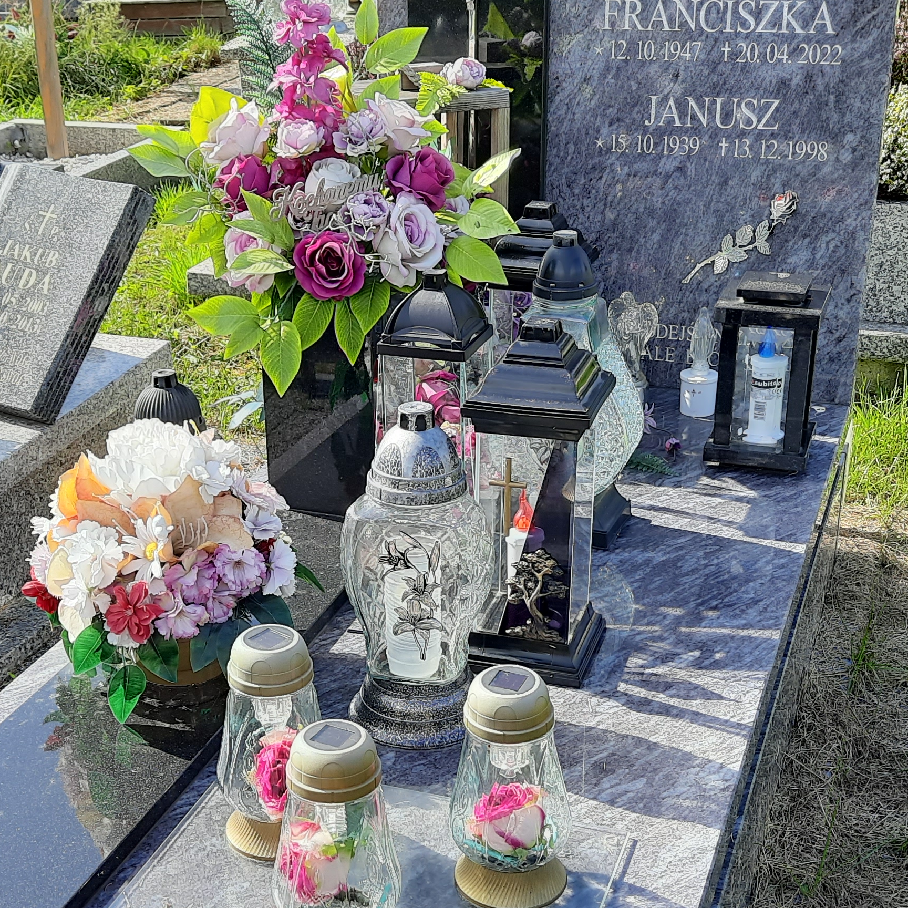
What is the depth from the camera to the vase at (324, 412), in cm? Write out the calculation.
Opposite edges: (327, 329), (340, 518)
Actual span parallel to the image plane ≈ 25.6 cm
Apparent span = √((340 - 327)² + (518 - 329)²) = 189 px
Focal length ≈ 1520 px
Distance = focal length · actual span / apparent span = 1520 · 25.6 / 189 = 205.9 cm
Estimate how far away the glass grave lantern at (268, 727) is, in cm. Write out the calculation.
Opposite edges: (278, 623), (259, 858)
Actual span parallel to the image plane ≈ 23.6 cm
Apparent span = √((278 - 259)² + (858 - 623)²) = 236 px
Distance = focal length · actual span / apparent span = 1520 · 23.6 / 236 = 152.0 cm
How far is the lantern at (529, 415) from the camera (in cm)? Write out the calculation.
Opposite edges: (545, 319), (531, 669)
Actual span parallel to the image plane ≈ 37.3 cm
Apparent span = √((545 - 531)² + (669 - 319)²) = 350 px
Distance = focal length · actual span / apparent span = 1520 · 37.3 / 350 = 162.0 cm
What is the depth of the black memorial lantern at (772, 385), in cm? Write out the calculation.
Opposite edges: (774, 272), (751, 467)
Actual span parallel to the image plane ≈ 28.8 cm
Apparent span = √((774 - 751)² + (467 - 272)²) = 196 px
Distance = focal length · actual span / apparent span = 1520 · 28.8 / 196 = 223.3 cm
